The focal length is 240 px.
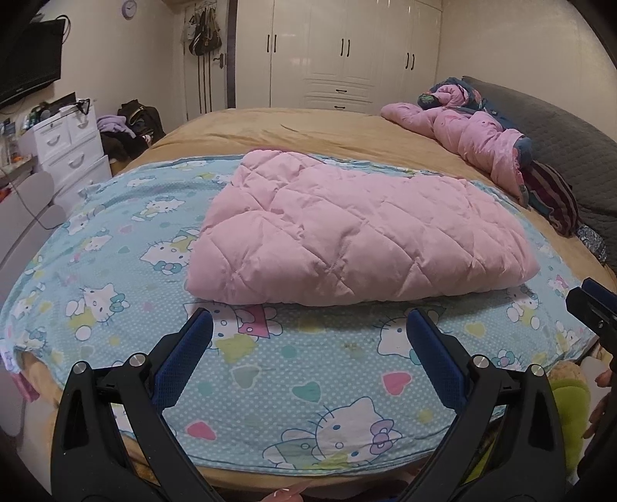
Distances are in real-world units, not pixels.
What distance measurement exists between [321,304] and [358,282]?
1.97 inches

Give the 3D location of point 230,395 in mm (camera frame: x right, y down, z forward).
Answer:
(-78, 151, 196)

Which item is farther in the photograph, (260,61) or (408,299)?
(260,61)

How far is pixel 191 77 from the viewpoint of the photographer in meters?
2.301

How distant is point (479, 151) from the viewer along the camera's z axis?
2.668 ft

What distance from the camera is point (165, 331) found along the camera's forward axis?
23.5cm

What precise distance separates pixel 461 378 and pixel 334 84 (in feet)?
9.301

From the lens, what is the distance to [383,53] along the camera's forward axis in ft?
6.325

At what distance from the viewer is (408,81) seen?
2155 mm

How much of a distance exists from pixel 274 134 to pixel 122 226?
0.711 metres

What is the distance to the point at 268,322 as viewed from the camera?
0.876 feet

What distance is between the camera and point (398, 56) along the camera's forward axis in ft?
6.361

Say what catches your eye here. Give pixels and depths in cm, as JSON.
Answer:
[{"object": "Hello Kitty sheet", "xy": [116, 278], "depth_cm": 28.3}, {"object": "pink quilted garment", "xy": [359, 236], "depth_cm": 26.1}]

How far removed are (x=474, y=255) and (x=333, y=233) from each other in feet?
0.658

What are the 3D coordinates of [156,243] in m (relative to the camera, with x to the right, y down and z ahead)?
(-0.266, -0.005, 0.355)

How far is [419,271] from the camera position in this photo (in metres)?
0.254

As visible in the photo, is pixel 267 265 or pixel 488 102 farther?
pixel 488 102

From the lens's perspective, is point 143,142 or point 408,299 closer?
point 408,299
